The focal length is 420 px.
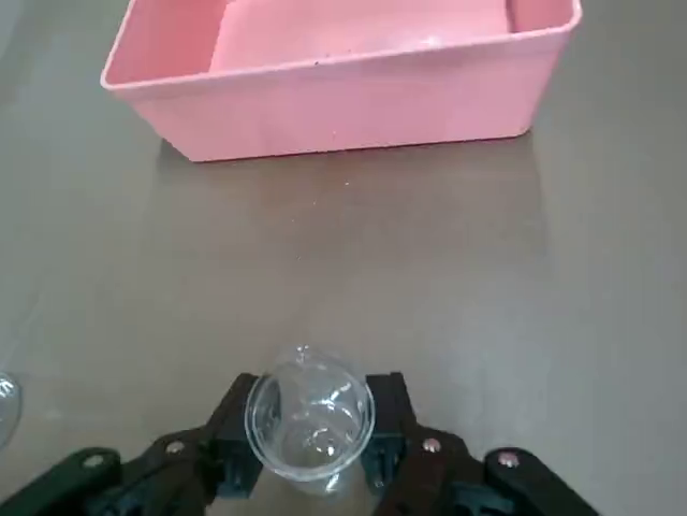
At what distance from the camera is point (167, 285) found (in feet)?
1.111

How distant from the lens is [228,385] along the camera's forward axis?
0.296 metres

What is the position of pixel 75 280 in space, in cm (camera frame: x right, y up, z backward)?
(-23.7, -1.5, -36.0)

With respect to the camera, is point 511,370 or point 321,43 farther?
point 321,43

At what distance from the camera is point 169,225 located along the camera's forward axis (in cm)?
36.2

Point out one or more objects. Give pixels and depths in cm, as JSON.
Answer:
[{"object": "tray", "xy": [344, 74], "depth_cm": 27.0}]

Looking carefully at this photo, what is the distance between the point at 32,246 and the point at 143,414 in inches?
8.28

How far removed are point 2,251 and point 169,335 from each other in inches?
8.38

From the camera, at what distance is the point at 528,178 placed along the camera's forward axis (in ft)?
1.024

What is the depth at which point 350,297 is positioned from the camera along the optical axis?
304 mm

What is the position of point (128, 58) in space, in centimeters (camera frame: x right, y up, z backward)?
(-17.0, 15.8, -32.0)

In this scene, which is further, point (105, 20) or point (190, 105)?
point (105, 20)

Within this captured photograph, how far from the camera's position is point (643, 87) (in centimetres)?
32.3

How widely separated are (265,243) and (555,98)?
0.864 feet

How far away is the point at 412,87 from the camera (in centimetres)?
27.9

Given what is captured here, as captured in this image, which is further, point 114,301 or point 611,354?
point 114,301

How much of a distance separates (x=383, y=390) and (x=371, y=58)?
8.18 inches

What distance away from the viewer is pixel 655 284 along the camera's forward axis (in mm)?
266
